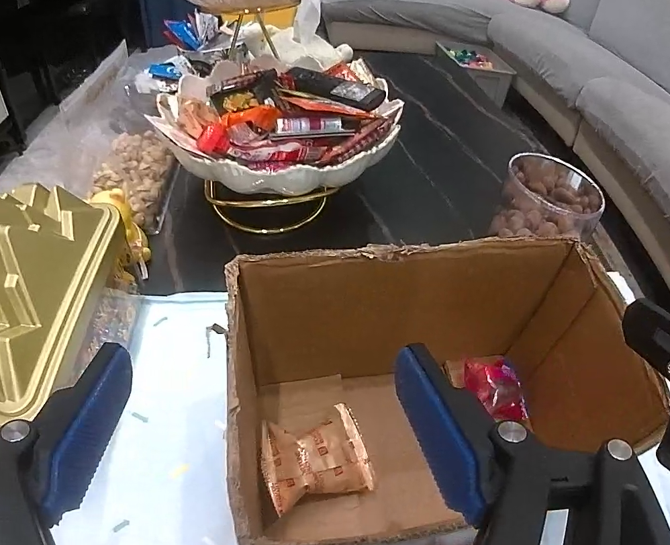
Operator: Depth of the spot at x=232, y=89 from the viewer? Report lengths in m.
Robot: 0.460 metres
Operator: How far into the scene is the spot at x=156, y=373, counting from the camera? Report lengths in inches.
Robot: 12.6 inches
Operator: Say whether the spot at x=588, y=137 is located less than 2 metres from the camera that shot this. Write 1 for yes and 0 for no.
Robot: 1
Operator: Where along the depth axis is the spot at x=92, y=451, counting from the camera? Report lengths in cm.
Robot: 7.8 centimetres
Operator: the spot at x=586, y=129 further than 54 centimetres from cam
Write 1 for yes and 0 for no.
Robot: 1
